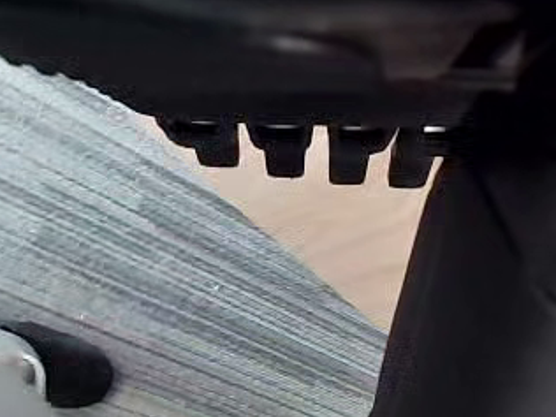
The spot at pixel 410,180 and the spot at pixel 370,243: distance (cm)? ~35.6 centimetres
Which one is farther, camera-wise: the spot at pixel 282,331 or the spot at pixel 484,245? the spot at pixel 282,331
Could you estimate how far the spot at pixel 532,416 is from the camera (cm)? ~4.4 centimetres
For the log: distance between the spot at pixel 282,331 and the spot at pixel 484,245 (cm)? ~59.0 centimetres
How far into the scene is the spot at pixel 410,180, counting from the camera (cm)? ~11.0 centimetres
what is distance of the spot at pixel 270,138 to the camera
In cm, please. ~11.2 centimetres
